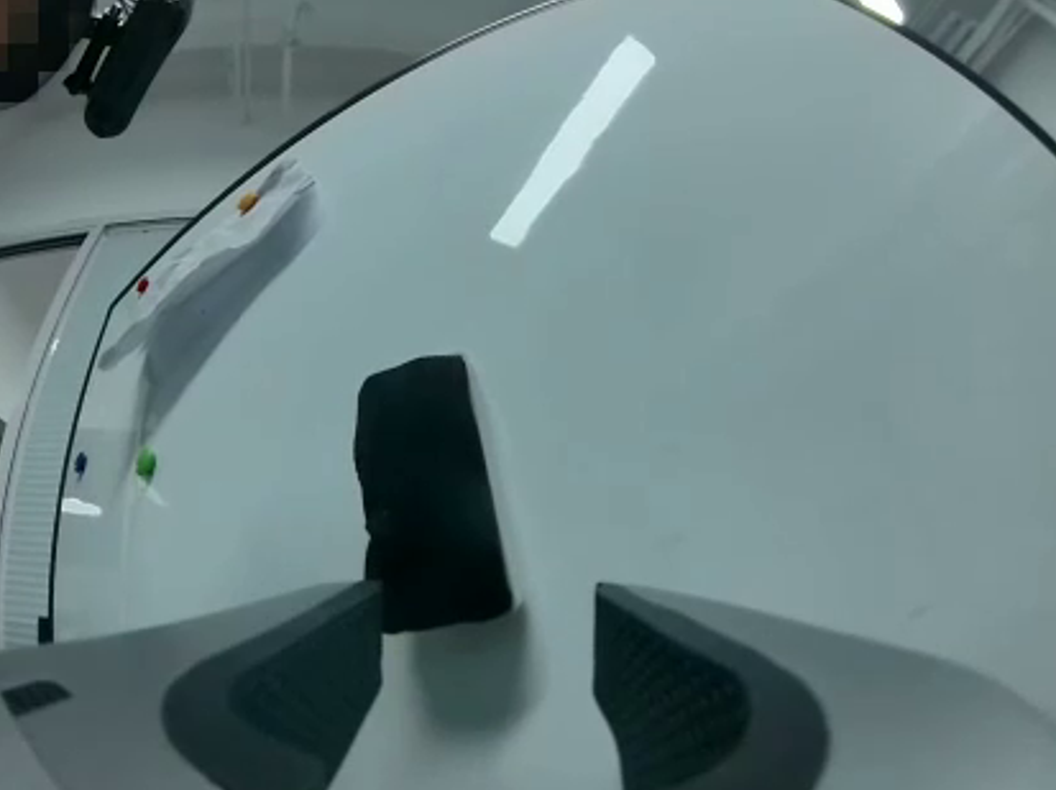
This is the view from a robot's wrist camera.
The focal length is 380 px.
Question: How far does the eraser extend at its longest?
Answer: Around 10.6 cm, longest side.

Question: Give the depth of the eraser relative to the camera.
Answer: I'd say 13.9 cm.

